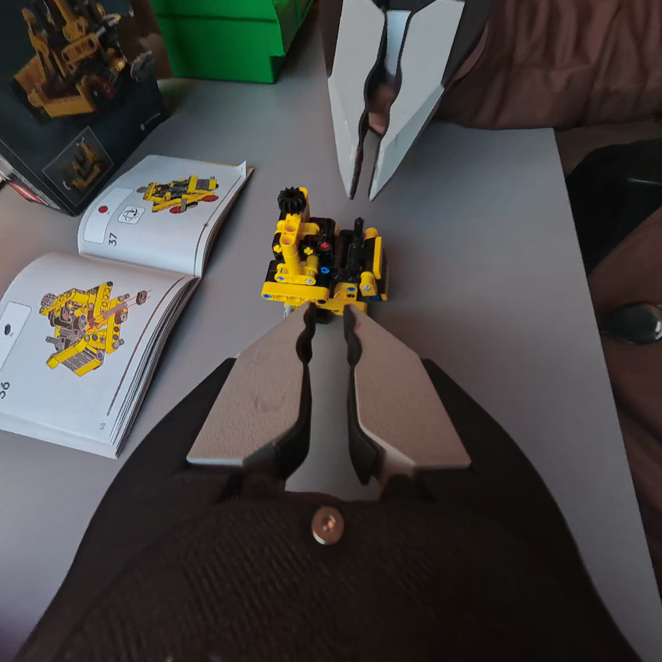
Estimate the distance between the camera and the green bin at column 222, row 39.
Around 27 centimeters.
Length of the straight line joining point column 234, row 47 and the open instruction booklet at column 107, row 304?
28 centimeters
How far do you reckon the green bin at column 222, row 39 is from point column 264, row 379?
Approximately 36 centimeters.
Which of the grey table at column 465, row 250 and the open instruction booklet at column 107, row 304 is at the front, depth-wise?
The nearer one is the open instruction booklet.
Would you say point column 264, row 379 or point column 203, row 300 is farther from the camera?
Point column 203, row 300 sits farther back.
